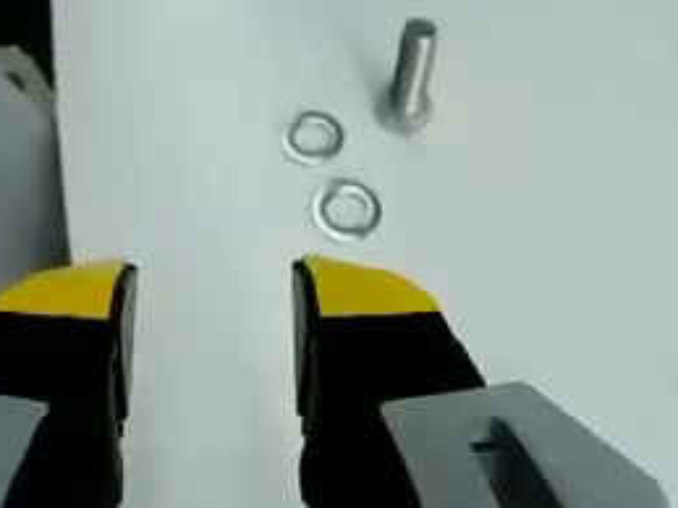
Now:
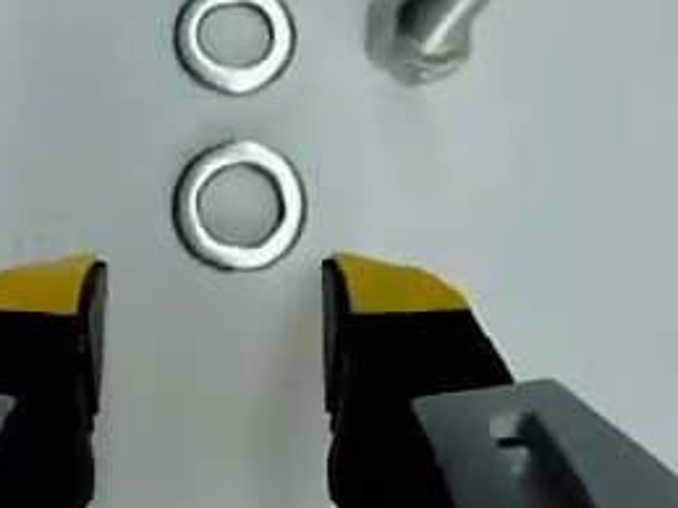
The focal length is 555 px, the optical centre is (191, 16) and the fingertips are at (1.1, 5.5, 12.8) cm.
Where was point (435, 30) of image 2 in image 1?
[409, 100]
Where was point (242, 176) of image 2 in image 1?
[343, 200]
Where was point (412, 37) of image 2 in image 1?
[400, 108]
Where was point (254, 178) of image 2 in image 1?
[349, 199]
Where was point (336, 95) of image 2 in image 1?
[372, 148]
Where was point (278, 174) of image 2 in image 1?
[359, 191]
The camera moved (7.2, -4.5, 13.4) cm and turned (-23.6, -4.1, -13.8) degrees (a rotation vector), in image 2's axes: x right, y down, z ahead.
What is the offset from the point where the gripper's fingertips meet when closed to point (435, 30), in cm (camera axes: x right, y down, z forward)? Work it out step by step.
In image 1: (409, 100)
Lens distortion: too large to triangulate
Depth by eye ≈ 14.0 cm
Right of the camera ≈ 6.6 cm
Down from the camera ≈ 0.4 cm
Offset = (right, down, depth) − fingertips = (6.6, 0.4, 14.0) − (1.1, 5.5, 12.8) = (5.5, -5.1, 1.2) cm
If I closed now, would that point be between the fingertips? no
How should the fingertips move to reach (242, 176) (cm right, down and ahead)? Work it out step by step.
In image 1: (343, 200)
Lens distortion: too large to triangulate
Depth by eye ≈ 14.7 cm
Right of the camera ≈ 1.4 cm
Down from the camera ≈ 4.4 cm
Offset = (right, down, depth) − fingertips = (1.4, 4.4, 14.7) − (1.1, 5.5, 12.8) = (0.3, -1.1, 1.9) cm
If I closed now, would that point be between the fingertips? no
